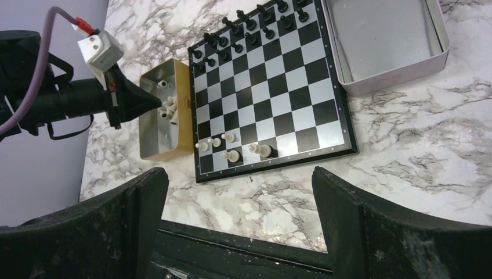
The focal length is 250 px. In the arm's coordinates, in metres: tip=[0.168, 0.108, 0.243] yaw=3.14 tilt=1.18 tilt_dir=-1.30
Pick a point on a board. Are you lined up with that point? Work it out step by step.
Board: at (268, 96)
Spot straight below the gripper: (339, 186)
Gap right in the image ≈ -0.091 m
Gap up in the image ≈ 0.143 m
Image right, in the arm's axes = (cos(yaw), sin(yaw)) = (cos(3.14), sin(3.14)) = (-1.000, 0.002)
Image up, in the arm's axes = (-sin(yaw), cos(yaw)) = (-0.002, -1.000)
Move = gap right × image right + gap up × image up = -0.091 × (-1.000, 0.002) + 0.143 × (-0.002, -1.000) = (0.091, -0.143) m
Target = tip + move = (0.168, 0.108) + (0.091, -0.143) = (0.259, -0.035) m
Distance to move = √(0.091² + (-0.143)²) = 0.169 m
Lined up (within 0.02 m)? 0.169 ≥ 0.02, so no
